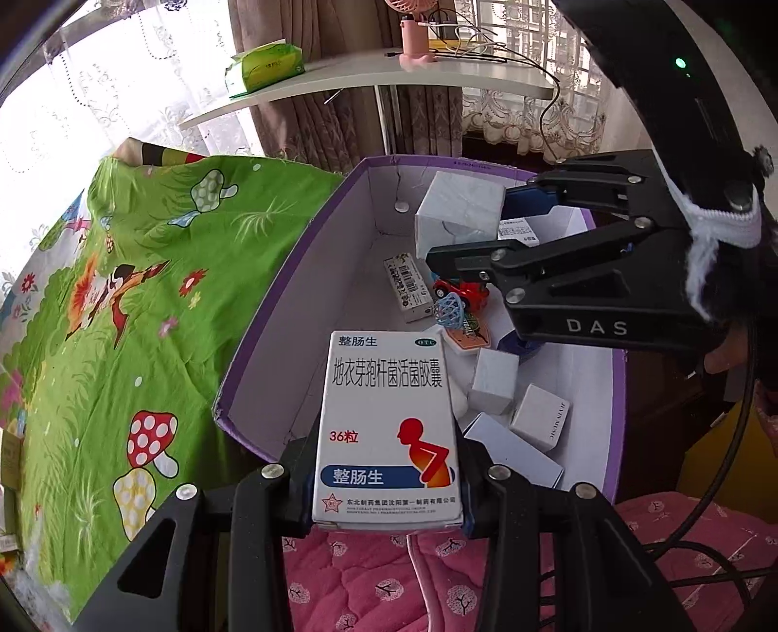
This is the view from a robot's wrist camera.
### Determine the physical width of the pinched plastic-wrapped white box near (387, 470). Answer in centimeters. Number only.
3.9

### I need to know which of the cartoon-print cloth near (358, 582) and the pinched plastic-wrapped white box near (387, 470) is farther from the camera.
cartoon-print cloth

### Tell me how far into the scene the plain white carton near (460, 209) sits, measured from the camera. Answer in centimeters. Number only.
12.8

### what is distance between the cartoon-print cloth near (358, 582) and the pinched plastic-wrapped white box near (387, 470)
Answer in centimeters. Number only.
14.7

